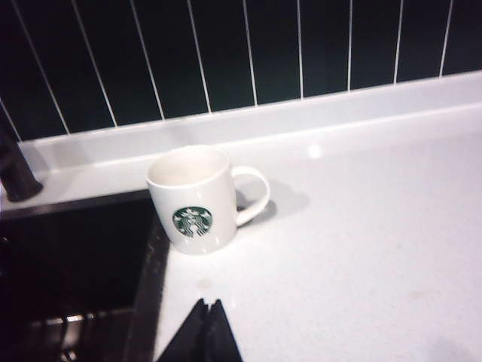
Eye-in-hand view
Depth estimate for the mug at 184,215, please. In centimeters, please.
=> Maybe 33.0 cm.
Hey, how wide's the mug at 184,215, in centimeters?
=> The mug at 184,215: about 11.4 cm.
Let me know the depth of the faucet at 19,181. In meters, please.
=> It's 0.500 m away.
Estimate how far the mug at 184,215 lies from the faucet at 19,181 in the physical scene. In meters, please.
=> Best guess: 0.321 m.
